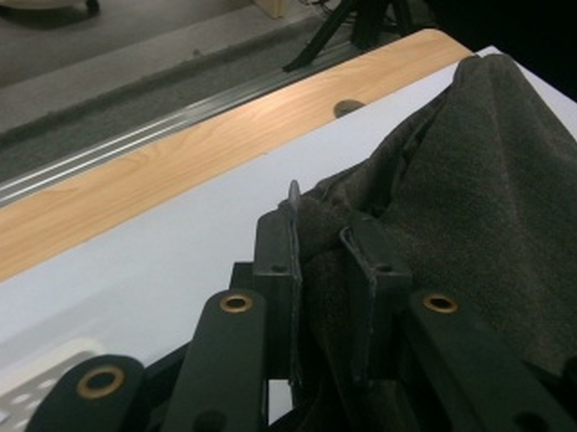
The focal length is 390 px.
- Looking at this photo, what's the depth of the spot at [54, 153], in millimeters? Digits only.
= 1195
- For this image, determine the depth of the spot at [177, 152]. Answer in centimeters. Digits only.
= 45.2
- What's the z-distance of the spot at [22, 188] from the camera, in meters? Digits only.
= 1.118
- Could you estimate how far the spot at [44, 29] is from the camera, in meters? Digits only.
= 1.506
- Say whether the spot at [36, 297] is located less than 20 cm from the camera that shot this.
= No.
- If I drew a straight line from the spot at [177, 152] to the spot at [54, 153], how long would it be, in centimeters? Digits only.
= 95.9
